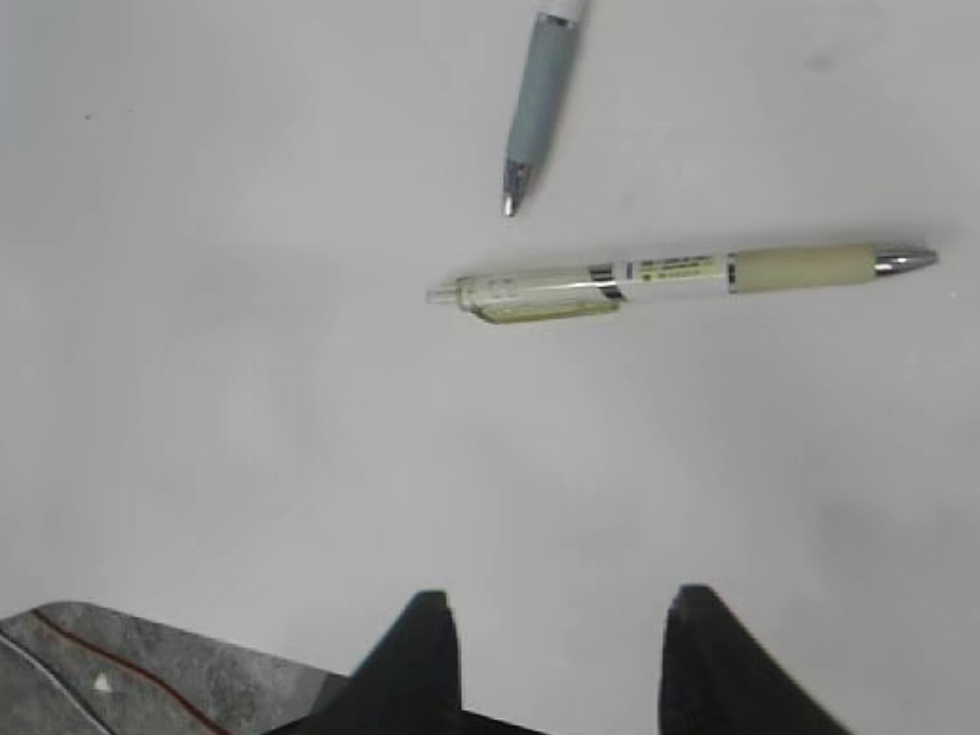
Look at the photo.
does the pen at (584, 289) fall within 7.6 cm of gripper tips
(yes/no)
no
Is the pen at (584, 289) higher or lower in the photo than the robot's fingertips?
higher
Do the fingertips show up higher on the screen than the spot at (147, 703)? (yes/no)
yes
